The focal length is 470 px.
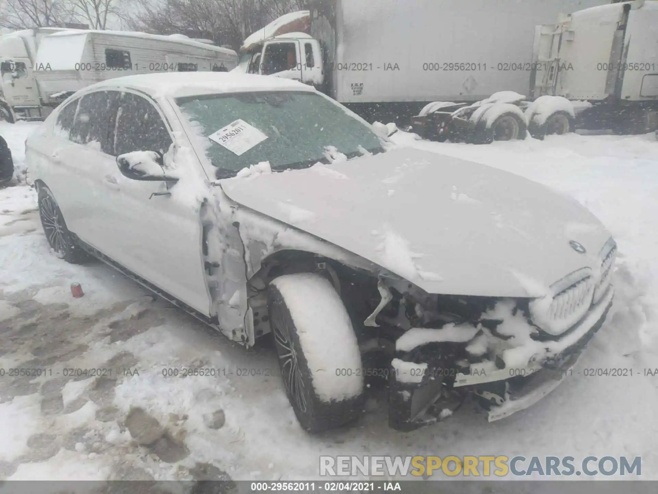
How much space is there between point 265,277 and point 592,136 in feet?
33.4

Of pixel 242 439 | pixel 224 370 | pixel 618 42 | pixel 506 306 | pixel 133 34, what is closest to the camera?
pixel 506 306

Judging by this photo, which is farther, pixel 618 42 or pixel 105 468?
pixel 618 42

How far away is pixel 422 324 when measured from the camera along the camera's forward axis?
2066 millimetres

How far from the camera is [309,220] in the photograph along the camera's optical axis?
2.20m

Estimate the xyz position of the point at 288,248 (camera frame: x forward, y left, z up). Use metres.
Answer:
(2.25, 0.19, -0.01)

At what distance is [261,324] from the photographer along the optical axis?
2.60 m

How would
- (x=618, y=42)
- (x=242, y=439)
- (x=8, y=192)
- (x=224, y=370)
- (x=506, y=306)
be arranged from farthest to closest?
1. (x=618, y=42)
2. (x=8, y=192)
3. (x=224, y=370)
4. (x=242, y=439)
5. (x=506, y=306)

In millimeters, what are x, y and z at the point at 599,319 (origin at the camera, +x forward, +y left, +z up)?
(2320, -1327, -355)

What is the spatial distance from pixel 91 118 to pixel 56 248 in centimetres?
159

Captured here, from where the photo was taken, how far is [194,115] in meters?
2.88

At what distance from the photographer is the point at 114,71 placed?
14.1 m

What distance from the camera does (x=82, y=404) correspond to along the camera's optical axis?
2.65 metres

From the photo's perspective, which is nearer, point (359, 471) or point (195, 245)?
point (359, 471)

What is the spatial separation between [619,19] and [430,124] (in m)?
4.19

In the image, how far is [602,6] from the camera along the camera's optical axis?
10.0 m

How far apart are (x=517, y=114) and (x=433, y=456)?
8.75 meters

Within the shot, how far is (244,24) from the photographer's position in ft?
86.3

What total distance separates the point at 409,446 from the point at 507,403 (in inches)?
21.7

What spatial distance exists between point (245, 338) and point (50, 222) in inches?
122

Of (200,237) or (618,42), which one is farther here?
(618,42)

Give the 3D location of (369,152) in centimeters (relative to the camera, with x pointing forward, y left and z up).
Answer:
(325, -28, 65)

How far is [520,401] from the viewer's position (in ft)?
6.66
